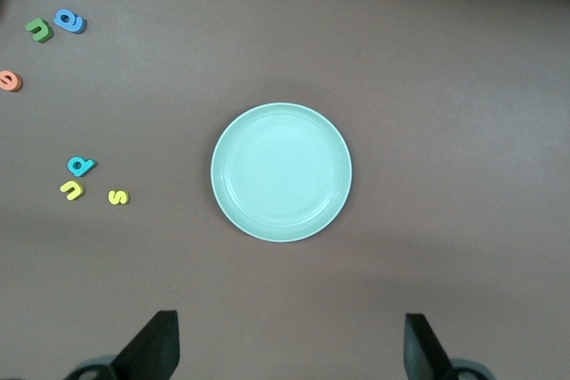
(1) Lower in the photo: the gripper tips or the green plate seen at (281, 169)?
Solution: The gripper tips.
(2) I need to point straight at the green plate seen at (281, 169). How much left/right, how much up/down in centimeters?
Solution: 4.2 cm left / 3.0 cm up.
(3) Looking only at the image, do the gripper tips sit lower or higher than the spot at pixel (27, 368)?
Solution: Higher.
